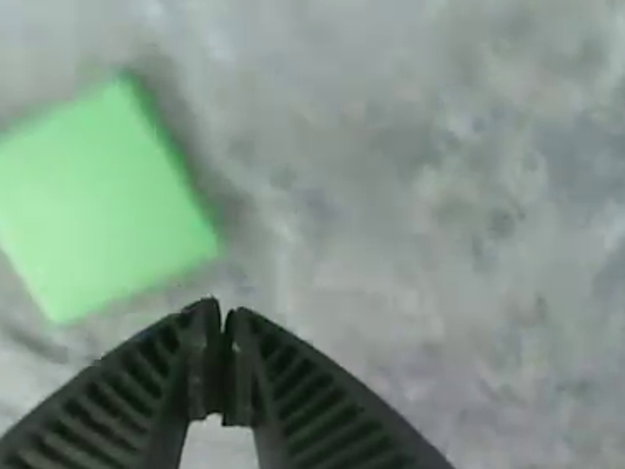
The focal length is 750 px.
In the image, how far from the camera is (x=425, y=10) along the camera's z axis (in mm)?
136

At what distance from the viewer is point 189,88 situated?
0.452 ft

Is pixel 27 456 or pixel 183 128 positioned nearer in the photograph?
pixel 27 456

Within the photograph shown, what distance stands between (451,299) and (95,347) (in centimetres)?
7.4

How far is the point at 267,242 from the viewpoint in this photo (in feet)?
0.489

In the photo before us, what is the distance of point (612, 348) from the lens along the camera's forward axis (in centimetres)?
16.2

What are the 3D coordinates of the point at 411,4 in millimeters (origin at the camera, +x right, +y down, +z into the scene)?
(18, -42, 136)

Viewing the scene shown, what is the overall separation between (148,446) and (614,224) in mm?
103

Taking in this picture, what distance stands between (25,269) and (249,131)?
5.0 cm

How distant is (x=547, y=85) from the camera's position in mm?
143

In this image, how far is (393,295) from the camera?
0.155 meters

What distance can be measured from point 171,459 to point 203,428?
2.25 inches

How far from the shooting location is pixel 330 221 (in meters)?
0.149

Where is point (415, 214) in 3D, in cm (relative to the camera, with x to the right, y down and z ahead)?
(2.0, -0.4, 14.9)

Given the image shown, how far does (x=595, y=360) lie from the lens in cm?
16.3

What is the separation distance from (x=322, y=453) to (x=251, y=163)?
64mm

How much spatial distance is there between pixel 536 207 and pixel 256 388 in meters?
0.071

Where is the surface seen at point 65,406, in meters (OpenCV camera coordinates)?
(-0.033, 0.023, 0.099)

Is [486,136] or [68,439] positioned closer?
[68,439]

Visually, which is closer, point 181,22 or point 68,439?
point 68,439

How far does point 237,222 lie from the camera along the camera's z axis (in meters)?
0.147
